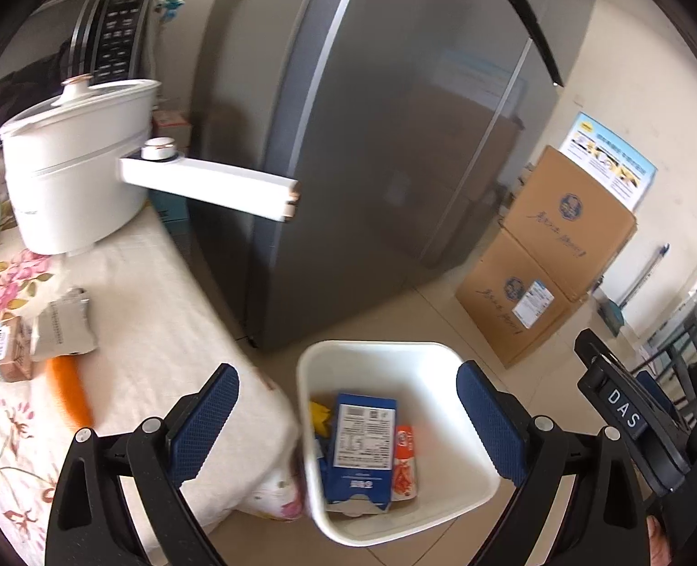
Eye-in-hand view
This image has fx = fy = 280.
Going straight from the grey fridge at (x=353, y=148) to point (x=559, y=306) covers 680 mm.
Comparing the grey fridge at (x=353, y=148) and the floral tablecloth at (x=162, y=307), the more distant object is the grey fridge.
As the crow flies, the floral tablecloth at (x=162, y=307) to the white trash bin at (x=463, y=448) is 397 mm.
Of the two, the long handle at (x=213, y=186) and the yellow scrap at (x=320, y=414), the farther is the yellow scrap.
Between point (x=144, y=290) and the blue carton at (x=363, y=448), the one that lies farther from the camera is the blue carton at (x=363, y=448).
The real-world distance between the yellow scrap at (x=320, y=414) and point (x=330, y=405) is approximately 25 mm.
Seen from the camera, the white trash bin at (x=463, y=448) lies at a depth of 308 mm.
Point (x=330, y=405) has a depth from the camera of 383 mm.
